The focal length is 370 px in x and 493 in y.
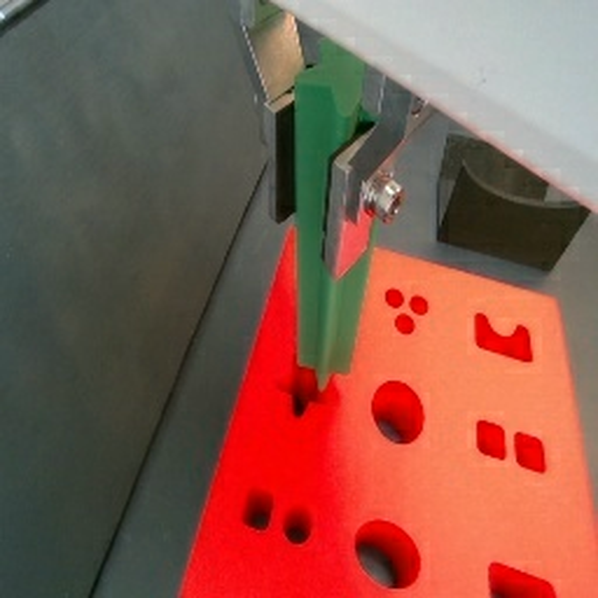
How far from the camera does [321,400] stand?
10.09 inches

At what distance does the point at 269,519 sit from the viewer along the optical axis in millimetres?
233

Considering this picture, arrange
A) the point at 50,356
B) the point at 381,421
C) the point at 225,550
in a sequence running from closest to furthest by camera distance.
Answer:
the point at 225,550 → the point at 50,356 → the point at 381,421

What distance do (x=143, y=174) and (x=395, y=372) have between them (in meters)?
0.24

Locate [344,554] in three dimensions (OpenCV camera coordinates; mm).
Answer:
(30, 109, 208)

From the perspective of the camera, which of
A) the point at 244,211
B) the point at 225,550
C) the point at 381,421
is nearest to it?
the point at 225,550

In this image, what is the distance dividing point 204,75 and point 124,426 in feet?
0.91

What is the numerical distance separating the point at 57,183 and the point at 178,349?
0.429ft

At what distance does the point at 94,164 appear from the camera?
0.28 m

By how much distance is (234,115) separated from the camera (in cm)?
41.1

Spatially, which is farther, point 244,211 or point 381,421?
point 244,211

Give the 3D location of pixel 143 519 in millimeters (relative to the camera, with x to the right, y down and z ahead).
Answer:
(-106, 118, 261)

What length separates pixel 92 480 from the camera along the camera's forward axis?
0.25m

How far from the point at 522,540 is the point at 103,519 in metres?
0.27

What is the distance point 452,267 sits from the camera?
14.91 inches

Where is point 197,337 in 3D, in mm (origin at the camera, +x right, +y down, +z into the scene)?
(-86, 25, 333)

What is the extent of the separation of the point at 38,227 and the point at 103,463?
0.13 meters

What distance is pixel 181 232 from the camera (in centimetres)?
33.5

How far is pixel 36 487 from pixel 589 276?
50.4 cm

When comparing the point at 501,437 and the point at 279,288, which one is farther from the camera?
the point at 279,288

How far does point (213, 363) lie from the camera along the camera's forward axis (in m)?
0.32

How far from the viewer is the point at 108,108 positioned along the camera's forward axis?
30.0 cm
